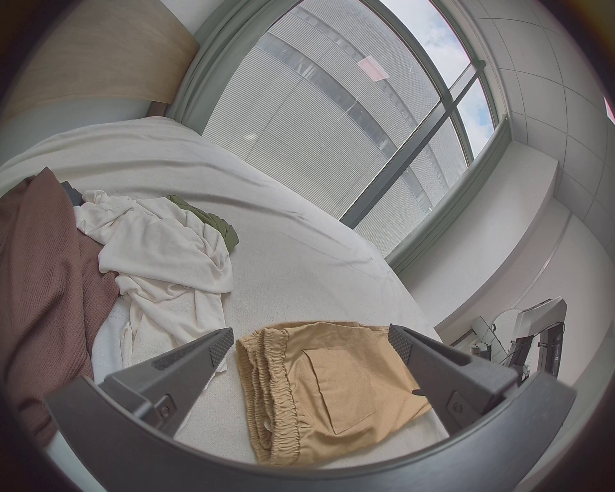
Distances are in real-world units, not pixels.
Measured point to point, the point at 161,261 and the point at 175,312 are 0.06 m apart.
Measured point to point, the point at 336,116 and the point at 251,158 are 0.67 m apart.
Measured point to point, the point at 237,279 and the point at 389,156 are 1.53 m apart.
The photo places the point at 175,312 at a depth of 0.13 m.
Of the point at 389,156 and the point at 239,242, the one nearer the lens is the point at 239,242.
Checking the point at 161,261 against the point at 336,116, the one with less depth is the point at 161,261.
